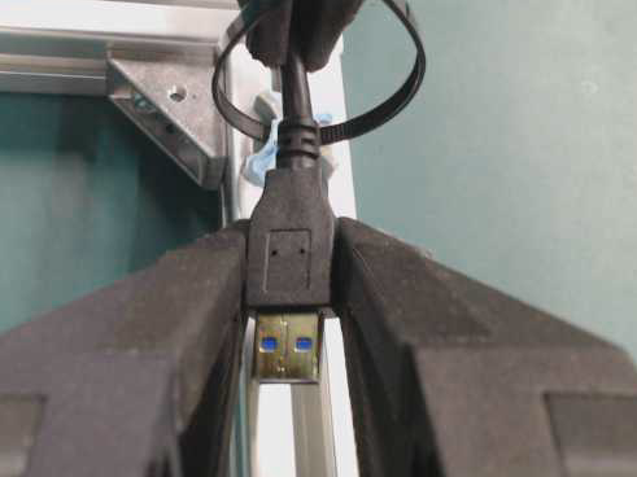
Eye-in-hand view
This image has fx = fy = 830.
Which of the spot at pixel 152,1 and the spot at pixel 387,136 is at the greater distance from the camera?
spot at pixel 387,136
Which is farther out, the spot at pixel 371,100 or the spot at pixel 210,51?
spot at pixel 371,100
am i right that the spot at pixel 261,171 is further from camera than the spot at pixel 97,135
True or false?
False
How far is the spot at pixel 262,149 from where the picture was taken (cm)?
18.5
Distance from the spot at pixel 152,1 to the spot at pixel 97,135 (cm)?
3.9
